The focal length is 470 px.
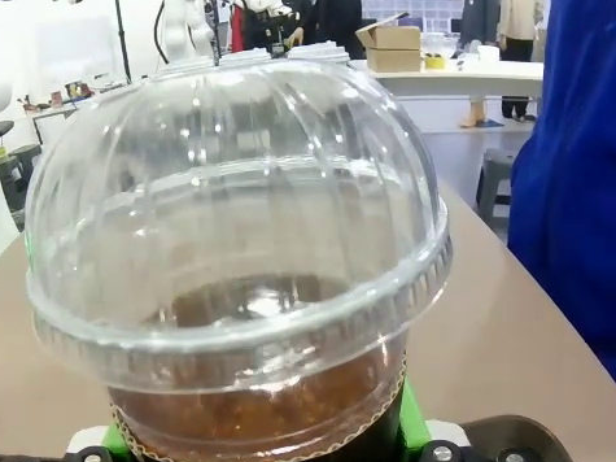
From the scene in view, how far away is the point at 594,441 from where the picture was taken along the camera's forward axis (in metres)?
0.23

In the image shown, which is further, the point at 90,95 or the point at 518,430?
the point at 90,95

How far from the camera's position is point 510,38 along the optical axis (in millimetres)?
4240

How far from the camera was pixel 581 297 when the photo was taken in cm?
36.4

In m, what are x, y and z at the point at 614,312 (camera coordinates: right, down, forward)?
(0.258, 0.064, 0.334)

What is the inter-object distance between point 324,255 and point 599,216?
35.4cm

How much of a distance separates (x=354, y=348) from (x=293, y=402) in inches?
0.59

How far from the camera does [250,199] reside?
81 millimetres

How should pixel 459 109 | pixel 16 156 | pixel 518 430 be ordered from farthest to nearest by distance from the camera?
pixel 459 109 → pixel 16 156 → pixel 518 430

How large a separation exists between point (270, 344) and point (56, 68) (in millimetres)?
2533

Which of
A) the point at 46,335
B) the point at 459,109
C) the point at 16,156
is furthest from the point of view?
the point at 459,109

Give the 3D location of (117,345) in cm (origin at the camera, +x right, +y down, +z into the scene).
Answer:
(-3.2, 1.9, 7.2)

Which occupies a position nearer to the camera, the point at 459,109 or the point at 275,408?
the point at 275,408

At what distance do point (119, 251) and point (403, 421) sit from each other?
0.264ft

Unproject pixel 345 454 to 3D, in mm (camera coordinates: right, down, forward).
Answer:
(8, 45, 88)

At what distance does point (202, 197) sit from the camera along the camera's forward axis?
80mm

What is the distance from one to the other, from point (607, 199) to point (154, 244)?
1.224ft

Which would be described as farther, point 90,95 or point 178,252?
point 90,95

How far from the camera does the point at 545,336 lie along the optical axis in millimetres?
320

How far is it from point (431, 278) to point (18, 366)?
361mm

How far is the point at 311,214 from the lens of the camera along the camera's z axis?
8.2cm

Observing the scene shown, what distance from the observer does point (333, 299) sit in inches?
3.15

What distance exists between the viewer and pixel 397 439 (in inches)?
4.25
